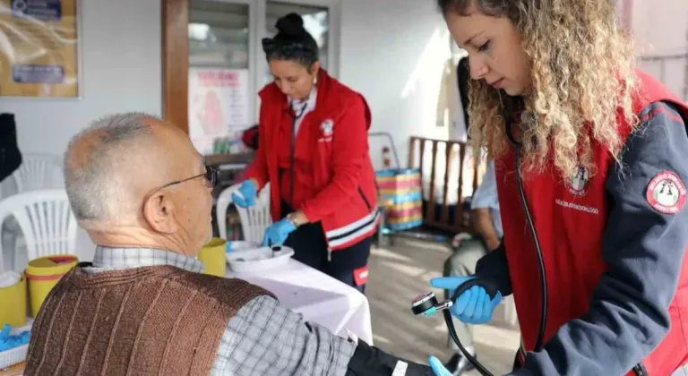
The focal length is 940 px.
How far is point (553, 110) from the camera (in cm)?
190.8
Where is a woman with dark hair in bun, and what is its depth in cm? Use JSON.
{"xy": [313, 158], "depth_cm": 335.3}
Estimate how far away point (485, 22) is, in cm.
194.6
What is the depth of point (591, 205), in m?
1.906
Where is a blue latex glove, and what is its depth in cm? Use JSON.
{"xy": [468, 300], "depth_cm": 223.2}
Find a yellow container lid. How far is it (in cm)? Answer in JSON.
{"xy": [51, 265], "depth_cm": 257.3}
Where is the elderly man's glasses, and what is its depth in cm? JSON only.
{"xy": [206, 175], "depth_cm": 208.7}
